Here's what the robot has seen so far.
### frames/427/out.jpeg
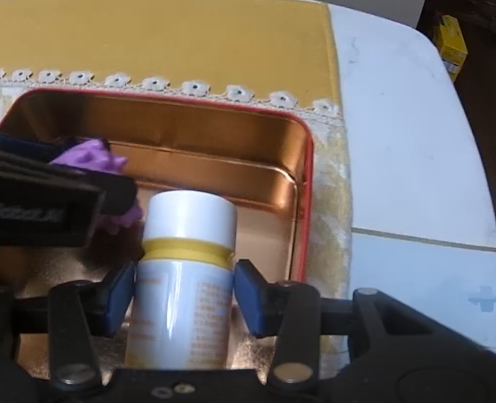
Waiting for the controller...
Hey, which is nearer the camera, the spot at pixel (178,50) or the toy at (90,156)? The toy at (90,156)
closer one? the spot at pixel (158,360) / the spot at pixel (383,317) The spot at pixel (383,317)
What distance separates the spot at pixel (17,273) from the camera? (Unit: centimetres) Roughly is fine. 20 cm
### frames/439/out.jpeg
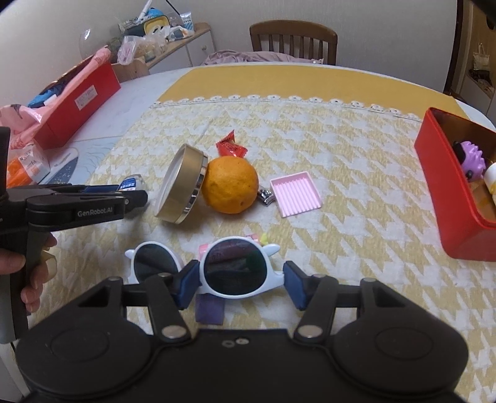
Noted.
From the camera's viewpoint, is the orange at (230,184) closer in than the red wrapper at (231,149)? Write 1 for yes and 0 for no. 1
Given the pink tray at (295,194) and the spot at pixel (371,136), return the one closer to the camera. The pink tray at (295,194)
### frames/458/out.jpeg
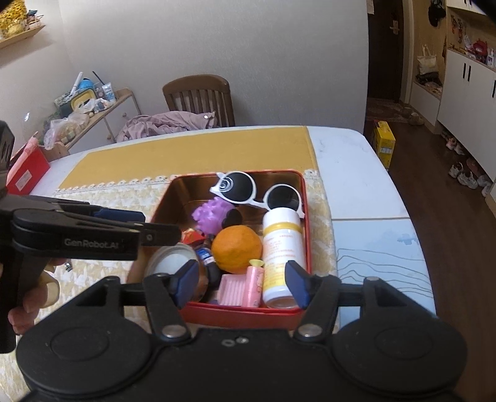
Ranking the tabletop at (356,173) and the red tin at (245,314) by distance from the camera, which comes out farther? The tabletop
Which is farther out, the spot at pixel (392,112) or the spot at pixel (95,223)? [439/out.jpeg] The spot at pixel (392,112)
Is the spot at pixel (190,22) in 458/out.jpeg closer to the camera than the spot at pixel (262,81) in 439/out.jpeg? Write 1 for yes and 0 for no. 0
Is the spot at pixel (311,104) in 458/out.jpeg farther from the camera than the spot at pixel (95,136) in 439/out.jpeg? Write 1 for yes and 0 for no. 1
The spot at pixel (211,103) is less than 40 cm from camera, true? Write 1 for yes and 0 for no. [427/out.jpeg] 1
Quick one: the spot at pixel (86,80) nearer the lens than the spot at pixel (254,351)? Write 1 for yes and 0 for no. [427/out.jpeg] 0
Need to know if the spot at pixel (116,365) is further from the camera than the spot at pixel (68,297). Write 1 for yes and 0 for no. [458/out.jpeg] 0
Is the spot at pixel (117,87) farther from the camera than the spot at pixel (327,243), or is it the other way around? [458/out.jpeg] The spot at pixel (117,87)
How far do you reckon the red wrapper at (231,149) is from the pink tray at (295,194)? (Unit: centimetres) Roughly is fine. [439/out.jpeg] 9 cm
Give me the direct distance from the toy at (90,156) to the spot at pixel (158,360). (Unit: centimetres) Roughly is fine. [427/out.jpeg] 10 cm
